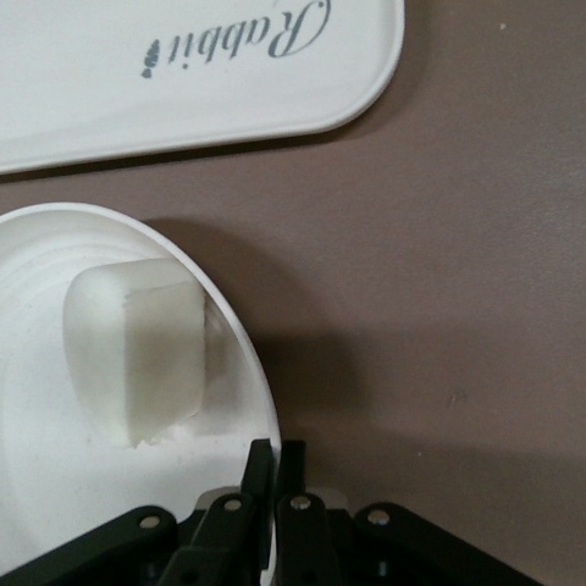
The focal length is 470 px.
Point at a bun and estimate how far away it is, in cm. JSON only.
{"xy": [141, 354], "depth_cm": 16.7}
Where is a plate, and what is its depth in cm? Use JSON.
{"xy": [1, 403], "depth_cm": 23.1}
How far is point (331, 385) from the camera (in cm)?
18.6
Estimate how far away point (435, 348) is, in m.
0.174
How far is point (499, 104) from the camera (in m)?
0.167
